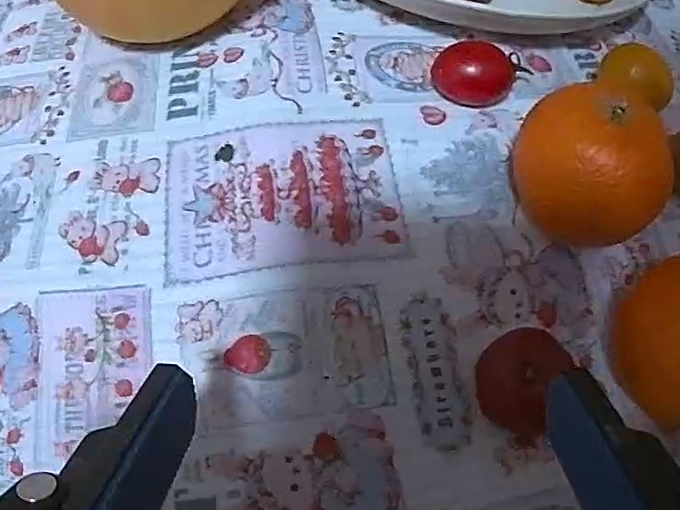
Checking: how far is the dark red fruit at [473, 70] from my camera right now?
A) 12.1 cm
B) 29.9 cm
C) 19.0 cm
C
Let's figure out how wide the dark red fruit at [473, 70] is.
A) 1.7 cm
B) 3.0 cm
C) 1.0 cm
B
